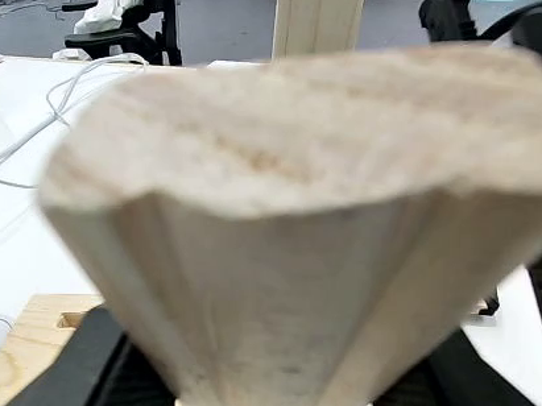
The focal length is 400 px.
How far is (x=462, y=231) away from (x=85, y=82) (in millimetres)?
814

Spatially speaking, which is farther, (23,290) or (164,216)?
(23,290)

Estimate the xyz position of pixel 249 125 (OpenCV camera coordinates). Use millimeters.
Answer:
(-2, -8, 45)

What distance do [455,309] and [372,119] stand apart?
0.082 feet

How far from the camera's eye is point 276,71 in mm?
49

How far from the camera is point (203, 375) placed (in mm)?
64

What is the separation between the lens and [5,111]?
66.7 centimetres

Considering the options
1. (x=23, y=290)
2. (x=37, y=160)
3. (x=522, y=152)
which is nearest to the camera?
(x=522, y=152)

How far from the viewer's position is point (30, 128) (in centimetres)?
60.7

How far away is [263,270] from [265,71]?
0.023m

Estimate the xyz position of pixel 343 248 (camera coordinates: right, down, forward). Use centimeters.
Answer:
(0.7, 0.5, 4.1)

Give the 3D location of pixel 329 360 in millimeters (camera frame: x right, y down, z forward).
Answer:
(9, 24, 58)

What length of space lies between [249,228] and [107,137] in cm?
2.0

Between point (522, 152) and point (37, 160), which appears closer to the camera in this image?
point (522, 152)

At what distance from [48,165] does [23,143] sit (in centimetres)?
61.9

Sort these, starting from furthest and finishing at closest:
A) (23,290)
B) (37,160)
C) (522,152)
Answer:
(37,160)
(23,290)
(522,152)

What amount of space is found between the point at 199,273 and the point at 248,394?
0.035 metres

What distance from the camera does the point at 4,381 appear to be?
208 mm

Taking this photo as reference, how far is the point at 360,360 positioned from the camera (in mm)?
59

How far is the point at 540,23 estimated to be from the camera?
0.372ft

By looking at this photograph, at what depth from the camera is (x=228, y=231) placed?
0.130 feet

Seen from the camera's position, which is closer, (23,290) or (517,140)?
(517,140)

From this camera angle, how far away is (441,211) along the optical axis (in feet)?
0.124
